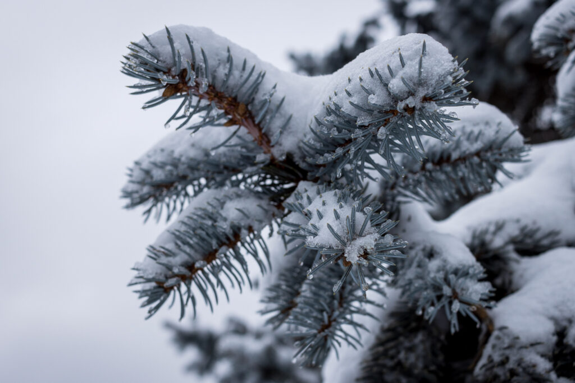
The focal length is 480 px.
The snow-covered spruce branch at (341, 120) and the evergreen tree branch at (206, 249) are 11.8 cm apart.
